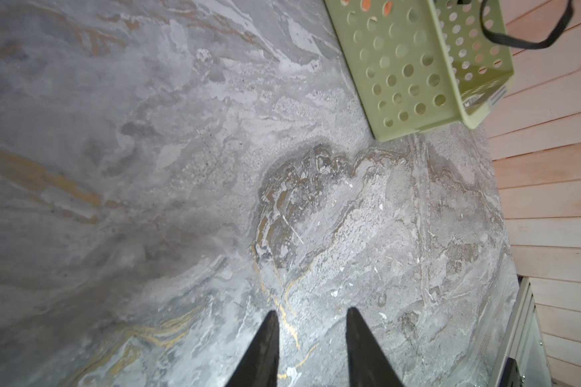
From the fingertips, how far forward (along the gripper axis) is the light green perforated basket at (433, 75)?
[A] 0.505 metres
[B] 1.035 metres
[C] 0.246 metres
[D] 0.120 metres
[D] 0.120 metres
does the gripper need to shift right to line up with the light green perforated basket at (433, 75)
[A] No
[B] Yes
[B] Yes
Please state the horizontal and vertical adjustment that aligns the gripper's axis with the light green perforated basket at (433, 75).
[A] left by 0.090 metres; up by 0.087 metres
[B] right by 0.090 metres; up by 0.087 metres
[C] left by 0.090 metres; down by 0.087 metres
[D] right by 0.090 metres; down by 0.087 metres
[B] right by 0.090 metres; up by 0.087 metres
